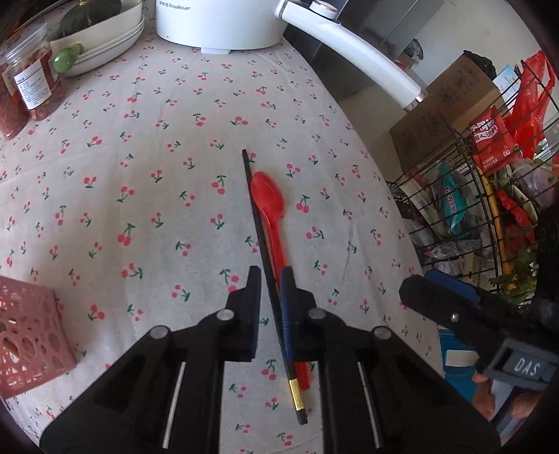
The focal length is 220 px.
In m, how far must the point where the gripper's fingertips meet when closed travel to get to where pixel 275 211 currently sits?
0.059

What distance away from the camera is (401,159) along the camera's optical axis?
2.645ft

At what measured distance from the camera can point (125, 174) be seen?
0.490 ft

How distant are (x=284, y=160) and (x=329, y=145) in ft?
0.220

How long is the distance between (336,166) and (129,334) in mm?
246

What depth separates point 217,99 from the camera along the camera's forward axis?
0.203 m

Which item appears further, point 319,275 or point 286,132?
point 286,132

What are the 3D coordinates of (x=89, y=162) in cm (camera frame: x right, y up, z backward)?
(-16.4, 5.2, -13.9)

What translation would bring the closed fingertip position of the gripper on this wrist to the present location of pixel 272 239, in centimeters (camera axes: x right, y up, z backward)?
(0.2, 2.0, -3.7)

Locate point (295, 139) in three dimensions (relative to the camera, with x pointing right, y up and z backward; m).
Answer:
(0.027, 0.085, -0.216)

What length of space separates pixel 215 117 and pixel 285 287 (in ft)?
0.580

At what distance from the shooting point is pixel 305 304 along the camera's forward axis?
8.9cm

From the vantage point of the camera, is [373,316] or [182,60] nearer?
[373,316]

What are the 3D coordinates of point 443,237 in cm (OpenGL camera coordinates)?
(27.1, -2.8, -25.6)

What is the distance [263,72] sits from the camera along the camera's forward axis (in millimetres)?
242

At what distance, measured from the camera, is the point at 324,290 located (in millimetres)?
168

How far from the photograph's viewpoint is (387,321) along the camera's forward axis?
17.2 cm

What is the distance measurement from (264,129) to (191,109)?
80 millimetres

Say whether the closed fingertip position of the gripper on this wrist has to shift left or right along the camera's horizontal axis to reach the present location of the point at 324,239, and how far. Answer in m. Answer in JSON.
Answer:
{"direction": "right", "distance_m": 0.048}

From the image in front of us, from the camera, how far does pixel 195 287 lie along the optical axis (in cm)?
14.0

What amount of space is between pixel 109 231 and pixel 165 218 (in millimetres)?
49

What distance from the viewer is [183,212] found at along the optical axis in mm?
156

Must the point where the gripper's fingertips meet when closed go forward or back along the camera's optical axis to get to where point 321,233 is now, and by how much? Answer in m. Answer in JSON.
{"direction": "forward", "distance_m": 0.056}

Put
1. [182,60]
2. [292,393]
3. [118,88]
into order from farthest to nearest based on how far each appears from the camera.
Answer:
1. [182,60]
2. [118,88]
3. [292,393]

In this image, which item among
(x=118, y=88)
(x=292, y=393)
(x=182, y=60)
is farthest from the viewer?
(x=182, y=60)

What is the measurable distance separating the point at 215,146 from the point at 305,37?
0.377 metres

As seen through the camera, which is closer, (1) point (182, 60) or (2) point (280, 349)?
(2) point (280, 349)
